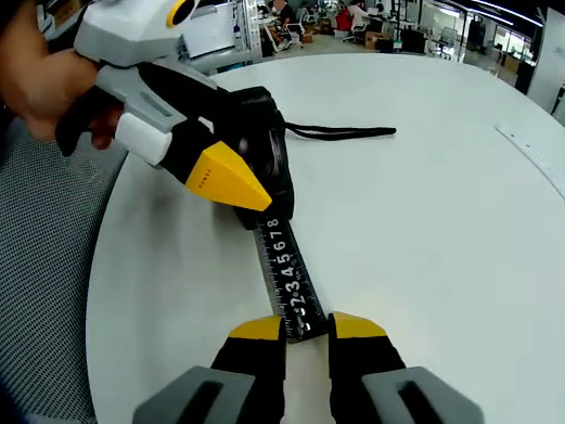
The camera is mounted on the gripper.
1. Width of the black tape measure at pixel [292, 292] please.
Around 2.4 centimetres across.
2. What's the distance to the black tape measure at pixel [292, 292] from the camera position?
Maybe 12.1 centimetres.
